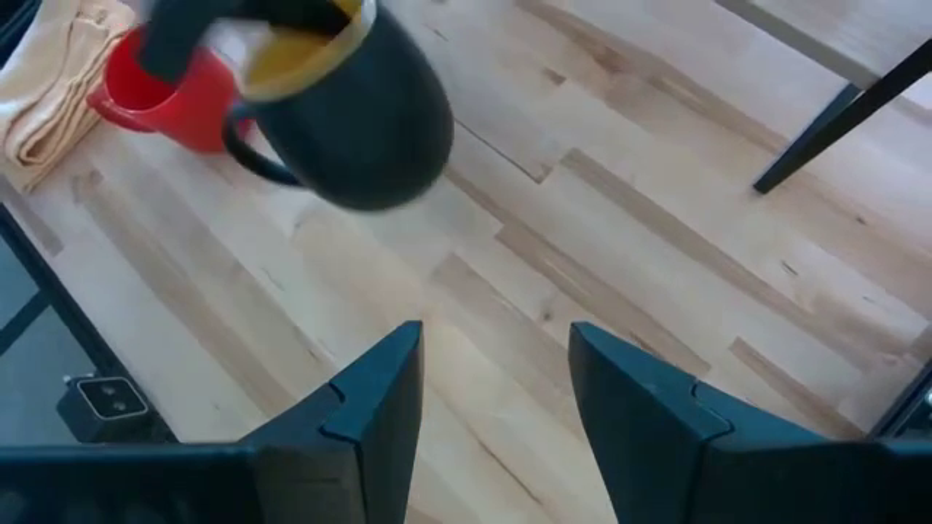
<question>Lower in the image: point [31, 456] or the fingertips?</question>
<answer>point [31, 456]</answer>
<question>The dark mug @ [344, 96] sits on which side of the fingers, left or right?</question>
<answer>left</answer>
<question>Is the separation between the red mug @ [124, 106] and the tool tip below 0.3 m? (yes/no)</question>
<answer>no</answer>
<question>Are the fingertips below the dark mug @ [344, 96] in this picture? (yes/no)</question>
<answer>yes</answer>
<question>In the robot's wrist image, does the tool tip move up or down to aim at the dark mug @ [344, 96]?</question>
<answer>up</answer>
